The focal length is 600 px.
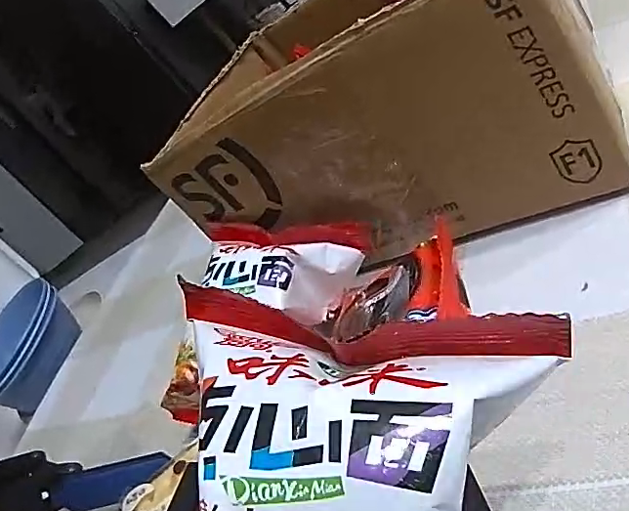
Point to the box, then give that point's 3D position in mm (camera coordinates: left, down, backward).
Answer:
(445, 114), at (-52, -57, -231)

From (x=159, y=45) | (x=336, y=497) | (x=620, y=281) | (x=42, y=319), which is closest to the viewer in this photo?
(x=336, y=497)

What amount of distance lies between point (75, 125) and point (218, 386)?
3.01m

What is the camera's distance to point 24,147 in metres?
3.05

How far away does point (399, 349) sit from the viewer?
0.12m

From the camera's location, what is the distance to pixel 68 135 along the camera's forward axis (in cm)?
286.1

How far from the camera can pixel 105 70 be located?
8.036 feet

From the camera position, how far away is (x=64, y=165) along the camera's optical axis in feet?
10.04

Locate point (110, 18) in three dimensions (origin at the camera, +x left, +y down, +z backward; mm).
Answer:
(825, -990, -2225)

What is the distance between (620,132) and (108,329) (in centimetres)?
47.9

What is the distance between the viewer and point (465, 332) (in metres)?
0.11

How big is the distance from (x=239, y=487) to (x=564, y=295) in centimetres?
16.3

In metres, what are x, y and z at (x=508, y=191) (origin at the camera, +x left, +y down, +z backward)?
(-0.083, -0.029, -0.249)

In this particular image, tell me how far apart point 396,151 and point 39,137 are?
3145mm

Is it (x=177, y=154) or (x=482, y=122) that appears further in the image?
(x=177, y=154)

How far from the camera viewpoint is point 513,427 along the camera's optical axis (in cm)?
19.0

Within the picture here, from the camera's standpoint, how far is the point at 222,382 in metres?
0.12

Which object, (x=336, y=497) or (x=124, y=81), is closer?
(x=336, y=497)
